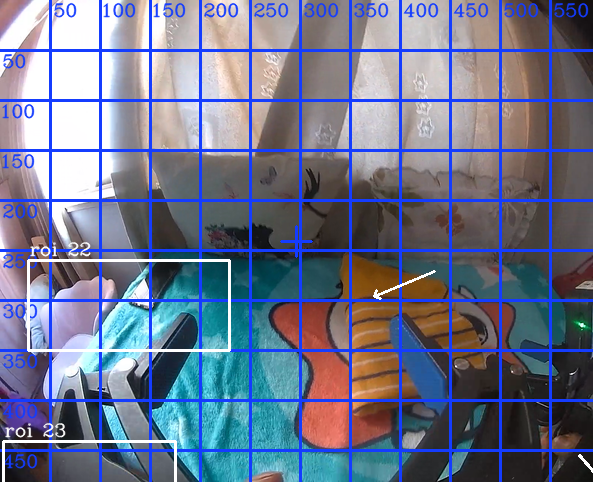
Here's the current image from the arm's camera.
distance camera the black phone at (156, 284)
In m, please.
0.455 m
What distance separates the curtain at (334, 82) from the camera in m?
0.332 m
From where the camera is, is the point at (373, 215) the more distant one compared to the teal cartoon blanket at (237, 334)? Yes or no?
yes
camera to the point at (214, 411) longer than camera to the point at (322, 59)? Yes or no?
no
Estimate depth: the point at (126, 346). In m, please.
0.314 m
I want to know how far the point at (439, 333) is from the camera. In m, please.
0.262 m
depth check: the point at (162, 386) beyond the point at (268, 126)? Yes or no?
no
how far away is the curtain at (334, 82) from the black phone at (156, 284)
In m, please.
0.566 m
